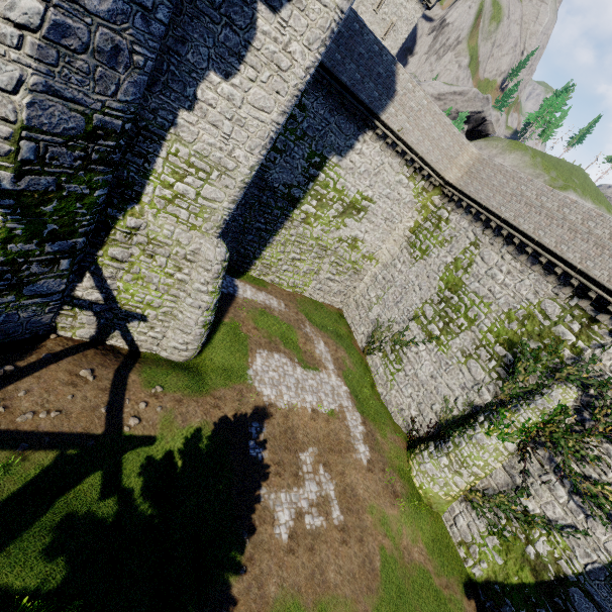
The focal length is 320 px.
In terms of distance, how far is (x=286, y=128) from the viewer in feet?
62.6

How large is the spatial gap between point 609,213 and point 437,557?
215 ft

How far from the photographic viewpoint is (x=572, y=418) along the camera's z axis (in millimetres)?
14625

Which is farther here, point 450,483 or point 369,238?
point 369,238

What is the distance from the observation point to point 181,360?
1518cm

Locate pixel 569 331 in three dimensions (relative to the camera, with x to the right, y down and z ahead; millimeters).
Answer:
(12908, 1257, 15919)

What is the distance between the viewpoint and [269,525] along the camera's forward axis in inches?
487

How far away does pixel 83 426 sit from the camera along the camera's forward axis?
10558 millimetres

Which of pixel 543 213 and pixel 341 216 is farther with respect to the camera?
pixel 341 216

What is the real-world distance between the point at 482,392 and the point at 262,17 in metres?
19.5

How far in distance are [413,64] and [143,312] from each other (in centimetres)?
8236

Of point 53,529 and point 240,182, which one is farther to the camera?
point 240,182

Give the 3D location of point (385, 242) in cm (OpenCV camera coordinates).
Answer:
(655, -524, 2677)

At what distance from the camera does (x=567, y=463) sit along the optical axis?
14286 mm

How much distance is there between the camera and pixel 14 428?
9380mm

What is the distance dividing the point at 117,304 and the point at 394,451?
16529 millimetres

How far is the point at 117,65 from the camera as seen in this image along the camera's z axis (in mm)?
7690

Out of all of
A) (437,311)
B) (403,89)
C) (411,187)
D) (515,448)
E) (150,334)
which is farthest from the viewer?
(411,187)

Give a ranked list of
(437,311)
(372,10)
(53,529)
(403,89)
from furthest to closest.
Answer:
1. (372,10)
2. (437,311)
3. (403,89)
4. (53,529)

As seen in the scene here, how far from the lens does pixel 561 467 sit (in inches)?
579

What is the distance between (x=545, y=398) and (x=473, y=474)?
5361 millimetres

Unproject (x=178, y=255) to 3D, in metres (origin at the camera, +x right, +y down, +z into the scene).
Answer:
(-5.11, -2.04, 12.87)

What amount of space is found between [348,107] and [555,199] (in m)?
12.7
